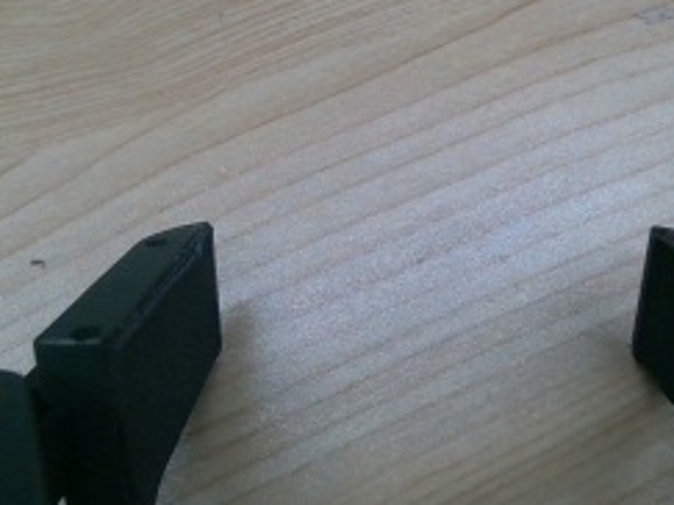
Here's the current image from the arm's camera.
Prompt: What's the camera depth reading for the wooden table near (x=378, y=76), in cm? Reply in plain English.
Response: The depth is 13.3 cm.

Prompt: Report the point-to-point distance between the wooden table near (x=378, y=76) and the point at (x=140, y=253). Use cm. Reply in plain English.
Response: About 7.4 cm apart.

Prompt: What's the distance from my viewpoint to the point at (x=37, y=220), in cm? Reply in plain English.
Response: The camera is 12.0 cm from the point at (x=37, y=220).

Prompt: Not the pixel distance, the real one: how far is the point at (x=264, y=292) from the point at (x=37, y=220), in cm? Reply in plain English.
Response: Around 4.8 cm, point to point.

Prompt: How far is the point at (x=256, y=203) from me, looking through this camera, in cm? Reply in plain English.
Response: It's about 12.0 cm away.

Prompt: State how much farther from the camera the point at (x=292, y=23) is than the point at (x=309, y=423). Use cm. Reply in plain English.
Response: The gap is 4.0 cm.

Prompt: Which is farther away in this picture, the point at (x=140, y=253) or the point at (x=264, y=292)? Reply in plain English.
Response: The point at (x=264, y=292), it's more distant.

Prompt: What distance separates the point at (x=484, y=459) from the camera, in cm? Reply in plain English.
Response: About 9.8 cm from the camera.

